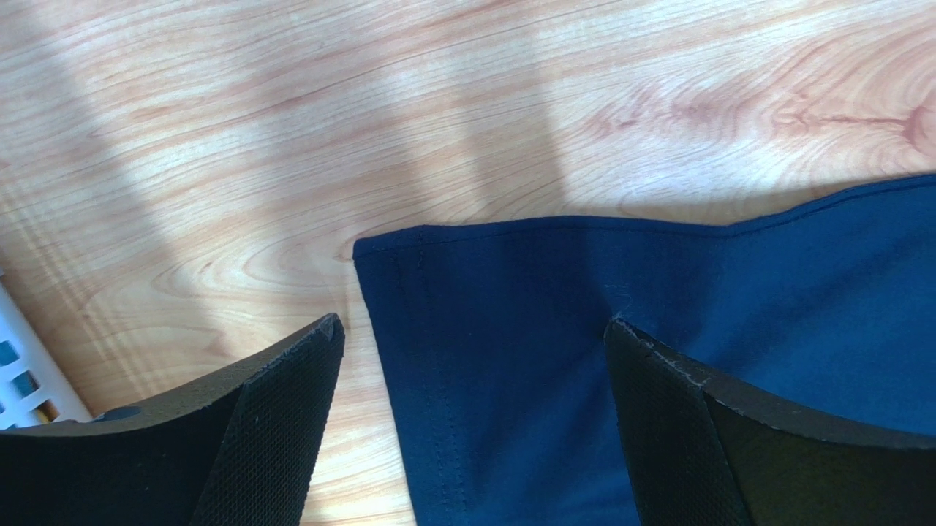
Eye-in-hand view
On the horizontal axis of the image, the gripper is positioned relative to the navy cloth at 787,294 on the left.
The way the navy cloth at 787,294 must go, vertically in the frame, to land at the white basket at 40,400 is down.
Best lateral move for the gripper to line up with the white basket at 40,400: left.
